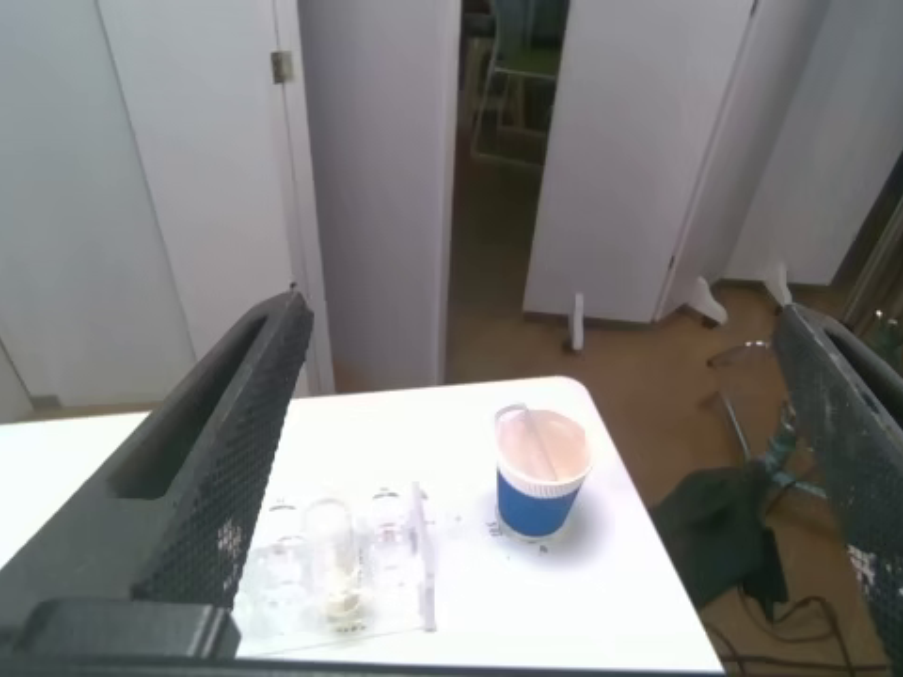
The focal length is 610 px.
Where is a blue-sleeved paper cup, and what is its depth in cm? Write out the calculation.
Location: (538, 435)
Endpoints: (541, 410), (545, 535)
Apparent span = √((545 - 541)² + (535 - 410)²) = 125 px
Real span ≈ 10.2 cm
Depth = focal length · real span / apparent span = 610 · 10.2 / 125 = 49.8 cm
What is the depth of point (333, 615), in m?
0.438
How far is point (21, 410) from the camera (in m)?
1.459
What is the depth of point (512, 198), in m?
2.432
